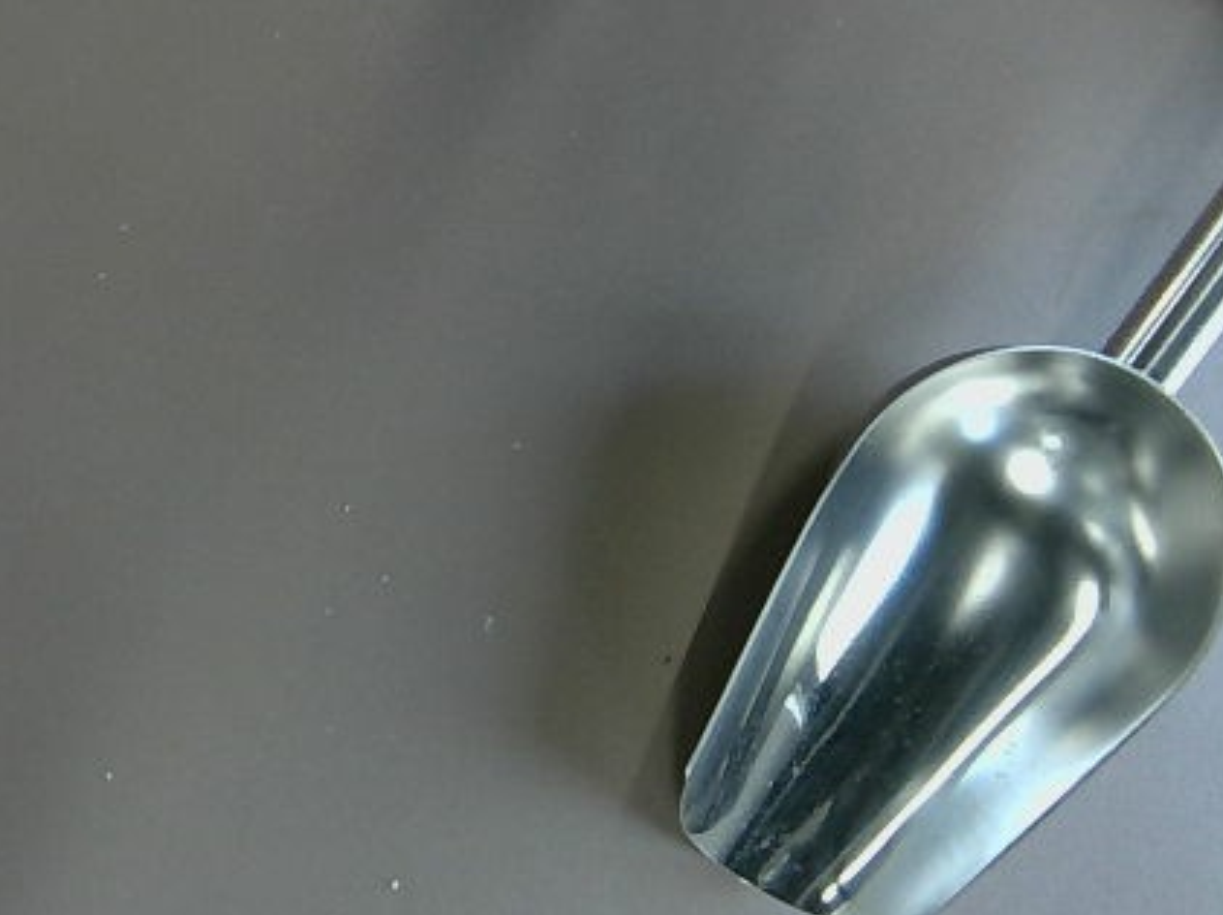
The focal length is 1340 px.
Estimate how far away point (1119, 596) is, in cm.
31.5
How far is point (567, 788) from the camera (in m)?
0.323
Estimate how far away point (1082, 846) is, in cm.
34.6
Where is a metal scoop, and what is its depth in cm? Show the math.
Pixel: (1006, 579)
Endpoints: (947, 364), (1212, 629)
Apparent span = √((1212 - 947)² + (629 - 364)²) = 375 px
True span ≈ 8.7 cm
Distance from the camera = focal length · true span / apparent span = 1340 · 8.7 / 375 = 31.1 cm
